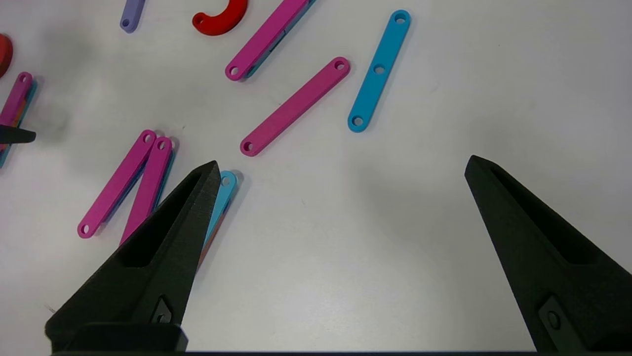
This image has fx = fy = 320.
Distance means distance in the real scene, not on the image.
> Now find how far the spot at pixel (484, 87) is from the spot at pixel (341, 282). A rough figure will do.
20 cm.
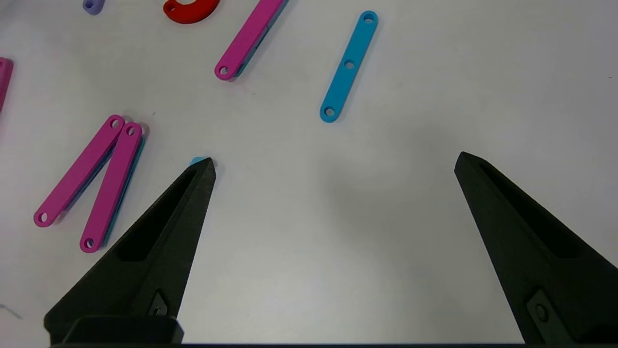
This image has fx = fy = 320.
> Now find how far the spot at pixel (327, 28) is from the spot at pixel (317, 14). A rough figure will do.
2 cm.
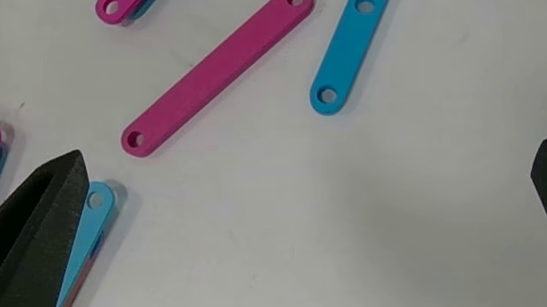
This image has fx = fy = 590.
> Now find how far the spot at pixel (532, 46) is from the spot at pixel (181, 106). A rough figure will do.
18 cm.
